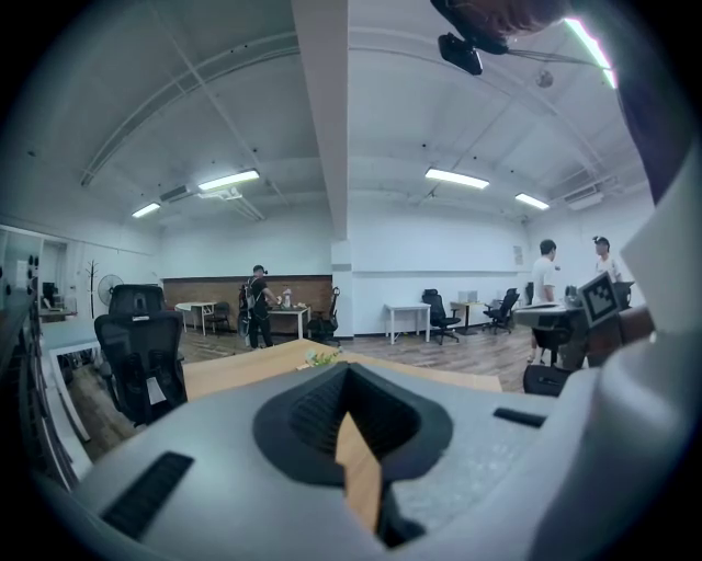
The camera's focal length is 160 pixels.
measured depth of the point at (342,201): 177.7 centimeters
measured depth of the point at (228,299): 327.3 centimeters
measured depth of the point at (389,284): 345.2 centimeters
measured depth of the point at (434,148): 207.6 centimeters
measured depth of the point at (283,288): 335.8 centimeters
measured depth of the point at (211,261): 323.9 centimeters
